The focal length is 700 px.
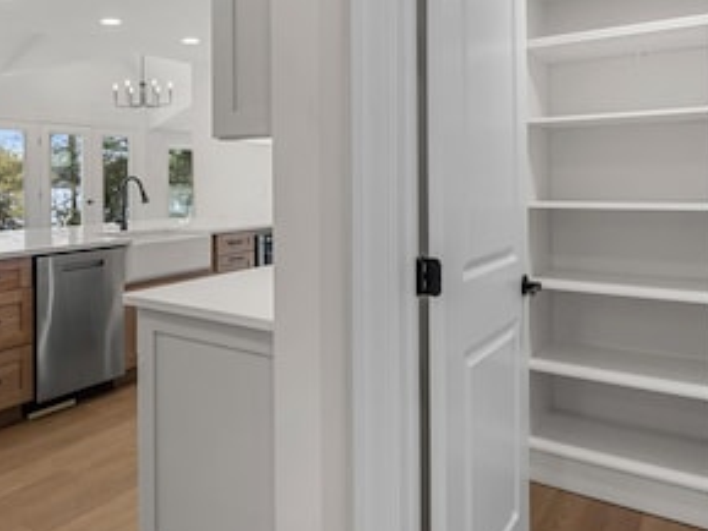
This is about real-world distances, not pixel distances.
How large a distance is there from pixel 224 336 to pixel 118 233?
2585mm

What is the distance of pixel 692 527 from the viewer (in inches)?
111

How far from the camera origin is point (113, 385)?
3.94 m

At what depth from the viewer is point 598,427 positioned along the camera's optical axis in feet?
10.6

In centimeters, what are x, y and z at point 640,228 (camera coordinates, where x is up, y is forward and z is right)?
(17, 317, 113)

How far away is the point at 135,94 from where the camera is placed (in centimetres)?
769

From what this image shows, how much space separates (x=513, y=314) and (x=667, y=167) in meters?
1.39

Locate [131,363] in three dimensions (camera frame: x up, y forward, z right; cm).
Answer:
(-57, 397, -130)

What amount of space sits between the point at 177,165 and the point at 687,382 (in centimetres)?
763

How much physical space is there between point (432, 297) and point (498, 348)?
18.1 inches

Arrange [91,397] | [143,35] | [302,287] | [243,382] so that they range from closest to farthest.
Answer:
[302,287]
[243,382]
[91,397]
[143,35]

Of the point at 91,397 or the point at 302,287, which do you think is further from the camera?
the point at 91,397

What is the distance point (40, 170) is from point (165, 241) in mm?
4365

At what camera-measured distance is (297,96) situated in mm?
1446

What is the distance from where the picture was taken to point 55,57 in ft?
20.4

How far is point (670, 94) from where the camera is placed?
3065 mm

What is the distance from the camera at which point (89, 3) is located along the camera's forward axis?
426cm

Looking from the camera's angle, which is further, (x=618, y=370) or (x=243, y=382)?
(x=618, y=370)

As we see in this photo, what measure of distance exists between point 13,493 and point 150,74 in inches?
258

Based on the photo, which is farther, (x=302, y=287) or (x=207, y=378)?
(x=207, y=378)

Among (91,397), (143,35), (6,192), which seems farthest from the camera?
(6,192)

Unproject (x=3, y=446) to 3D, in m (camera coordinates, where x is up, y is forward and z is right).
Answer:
(-0.83, 3.05, -1.61)

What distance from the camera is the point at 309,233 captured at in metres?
1.48
